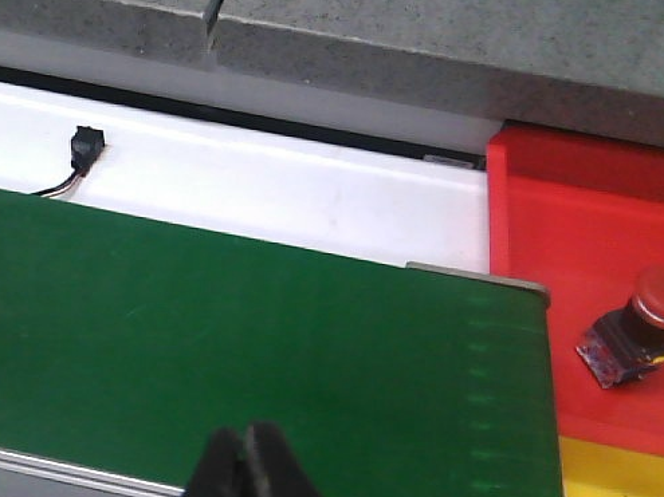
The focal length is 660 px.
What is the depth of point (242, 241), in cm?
36.8
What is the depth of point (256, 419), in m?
0.307
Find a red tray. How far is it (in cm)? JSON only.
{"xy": [581, 205], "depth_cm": 50.0}
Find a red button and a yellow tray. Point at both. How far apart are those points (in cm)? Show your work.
Red button: at (652, 296), depth ≈ 35.5 cm
Yellow tray: at (616, 488), depth ≈ 36.6 cm
Offset in the image plane ≈ 10.6 cm
Depth offset = 36.6 - 35.5 = 1.1 cm
Total distance = sqrt(offset in the image plane^2 + depth offset^2) = sqrt(10.6^2 + 1.1^2) = 10.7 cm
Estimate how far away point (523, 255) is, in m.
0.467
